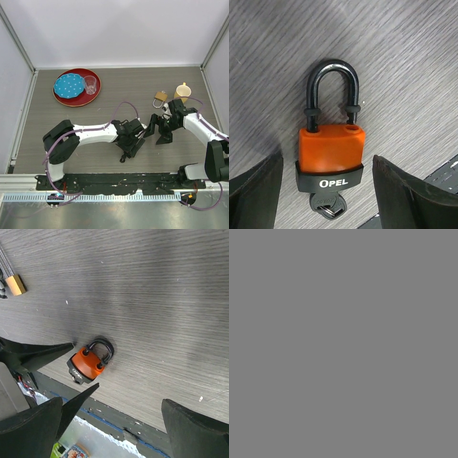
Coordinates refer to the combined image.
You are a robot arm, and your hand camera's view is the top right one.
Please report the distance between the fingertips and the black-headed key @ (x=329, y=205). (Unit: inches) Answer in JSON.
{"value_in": 1.8}
